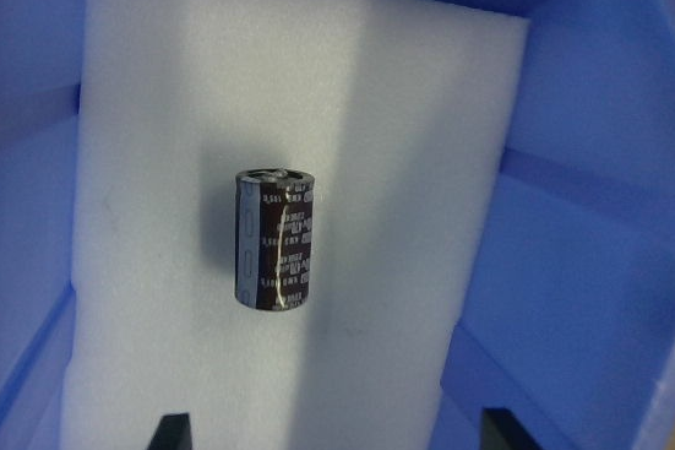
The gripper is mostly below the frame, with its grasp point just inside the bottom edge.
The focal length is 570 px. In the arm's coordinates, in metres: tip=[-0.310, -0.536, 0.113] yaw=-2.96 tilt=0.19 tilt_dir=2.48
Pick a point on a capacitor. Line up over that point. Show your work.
Capacitor: at (272, 196)
Spot straight below the gripper: (288, 296)
Offset right in the image ≈ -0.011 m
Offset up in the image ≈ 0.056 m
Image right, in the arm's axes = (cos(yaw), sin(yaw)) = (cos(-2.96), sin(-2.96)) = (-0.984, -0.181)
Image up, in the arm's axes = (-sin(yaw), cos(yaw)) = (0.181, -0.984)
Move = offset right × image right + offset up × image up = -0.011 × (-0.984, -0.181) + 0.056 × (0.181, -0.984) = (0.021, -0.053) m
New position = tip + move = (-0.310, -0.536) + (0.021, -0.053) = (-0.289, -0.589) m
Length of the move = √(0.021² + (-0.053)²) = 0.057 m
Already lined up (within 0.02 m)? 0.057 ≥ 0.02, so no
